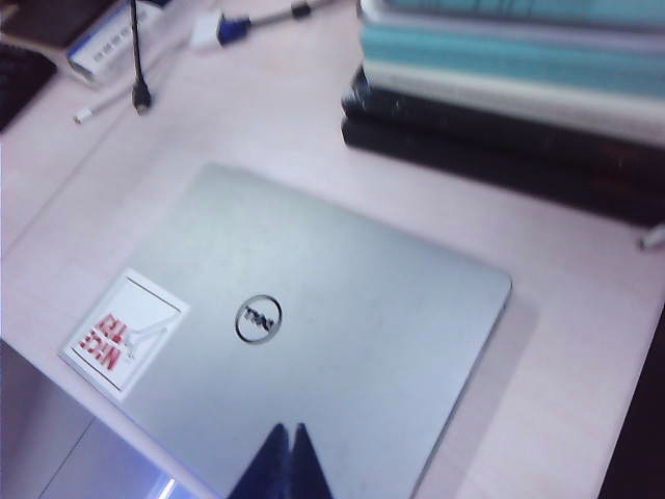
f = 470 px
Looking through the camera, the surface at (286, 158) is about 0.48 m away.
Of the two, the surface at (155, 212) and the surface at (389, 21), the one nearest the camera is the surface at (389, 21).
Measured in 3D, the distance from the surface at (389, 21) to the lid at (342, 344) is 0.26 m.
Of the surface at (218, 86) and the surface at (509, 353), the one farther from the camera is the surface at (218, 86).
